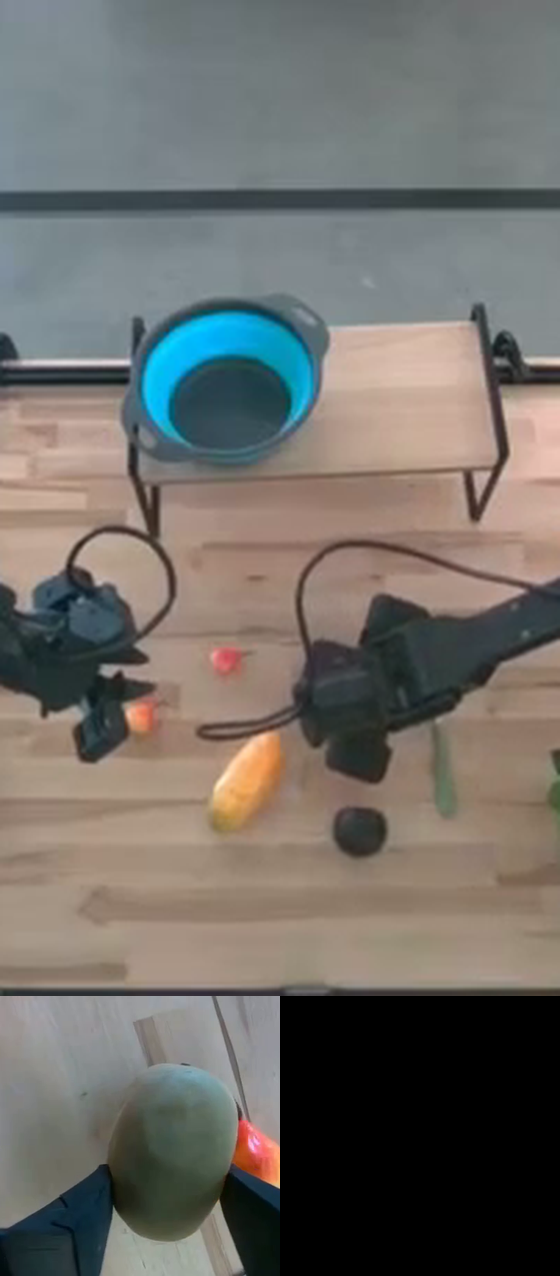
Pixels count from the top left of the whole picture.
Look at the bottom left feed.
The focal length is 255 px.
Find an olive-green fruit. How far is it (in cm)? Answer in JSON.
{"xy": [172, 1152], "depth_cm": 8.4}
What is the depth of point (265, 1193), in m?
0.076
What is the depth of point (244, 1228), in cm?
8.3
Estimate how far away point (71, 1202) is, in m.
0.072
